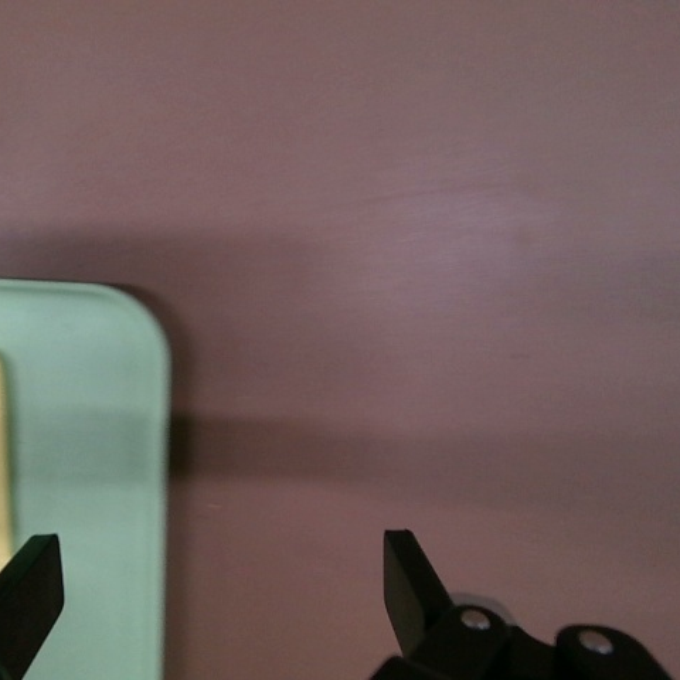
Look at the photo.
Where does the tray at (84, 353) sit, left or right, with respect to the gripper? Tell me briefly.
Should be left.
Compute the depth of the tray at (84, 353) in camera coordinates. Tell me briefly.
It's about 249 mm away.
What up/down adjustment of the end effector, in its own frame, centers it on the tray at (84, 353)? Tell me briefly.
Shift 44 mm up.
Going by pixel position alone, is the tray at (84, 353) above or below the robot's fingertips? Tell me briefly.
The tray at (84, 353) appears above the robot's fingertips in the image.
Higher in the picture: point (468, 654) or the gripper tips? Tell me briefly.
The gripper tips are higher in the picture.
